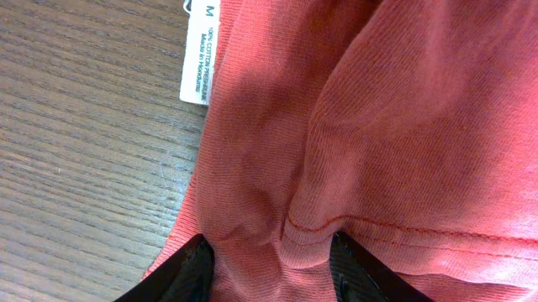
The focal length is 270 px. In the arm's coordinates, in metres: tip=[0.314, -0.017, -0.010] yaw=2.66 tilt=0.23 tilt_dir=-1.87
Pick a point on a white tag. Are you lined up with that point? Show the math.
White tag: at (203, 33)
Where the gripper would land: (268, 247)
Offset right in the picture ≈ -0.020 m
Offset up in the picture ≈ 0.071 m
Picture right, in the arm's axes = (cos(yaw), sin(yaw)) = (cos(2.66), sin(2.66)) = (-0.886, 0.463)
Picture up, in the arm's axes = (-sin(yaw), cos(yaw)) = (-0.463, -0.886)
Move = offset right * picture right + offset up * picture up = -0.020 * (-0.886, 0.463) + 0.071 * (-0.463, -0.886) = (-0.015, -0.072) m
Target = tip + move = (0.314, -0.017) + (-0.015, -0.072) = (0.299, -0.089) m
Distance to move = sqrt((-0.015)^2 + (-0.072)^2) = 0.074 m
Lined up (within 0.02 m)? 0.074 >= 0.02, so no
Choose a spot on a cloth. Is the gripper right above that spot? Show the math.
Cloth: at (371, 135)
Where the gripper would land: (268, 247)
Offset right in the picture ≈ 0.031 m
Offset up in the picture ≈ 0.041 m
Picture right, in the arm's axes = (cos(yaw), sin(yaw)) = (cos(2.66), sin(2.66)) = (-0.886, 0.463)
Picture up, in the arm's axes = (-sin(yaw), cos(yaw)) = (-0.463, -0.886)
Move = offset right * picture right + offset up * picture up = 0.031 * (-0.886, 0.463) + 0.041 * (-0.463, -0.886) = (-0.046, -0.022) m
Target = tip + move = (0.314, -0.017) + (-0.046, -0.022) = (0.268, -0.039) m
Distance to move = sqrt((-0.046)^2 + (-0.022)^2) = 0.051 m
Lined up (within 0.02 m)? 0.051 >= 0.02, so no
